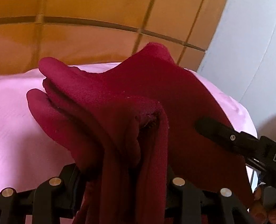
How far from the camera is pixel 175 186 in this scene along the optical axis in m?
0.074

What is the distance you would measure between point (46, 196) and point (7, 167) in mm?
174

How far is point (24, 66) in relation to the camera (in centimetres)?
36.7

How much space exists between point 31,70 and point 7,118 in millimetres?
204

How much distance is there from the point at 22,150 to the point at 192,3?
2.856 ft

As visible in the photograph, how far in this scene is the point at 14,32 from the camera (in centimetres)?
29.0

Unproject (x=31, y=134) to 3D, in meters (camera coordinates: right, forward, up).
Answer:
(-0.167, 0.217, -0.037)

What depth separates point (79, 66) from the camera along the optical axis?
458mm

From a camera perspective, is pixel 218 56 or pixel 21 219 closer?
pixel 21 219

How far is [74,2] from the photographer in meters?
0.347

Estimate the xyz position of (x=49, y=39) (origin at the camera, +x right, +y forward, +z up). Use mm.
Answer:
(-240, 374, 204)

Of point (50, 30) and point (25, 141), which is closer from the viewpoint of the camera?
point (25, 141)

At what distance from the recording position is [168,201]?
68 millimetres

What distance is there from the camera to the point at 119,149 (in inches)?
3.14

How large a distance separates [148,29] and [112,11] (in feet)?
0.646

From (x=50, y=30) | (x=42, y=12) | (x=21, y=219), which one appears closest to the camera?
(x=21, y=219)

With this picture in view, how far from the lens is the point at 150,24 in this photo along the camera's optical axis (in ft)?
1.928

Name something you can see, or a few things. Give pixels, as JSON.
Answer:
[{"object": "pale wall", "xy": [274, 27]}, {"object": "dark red garment", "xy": [115, 124]}]
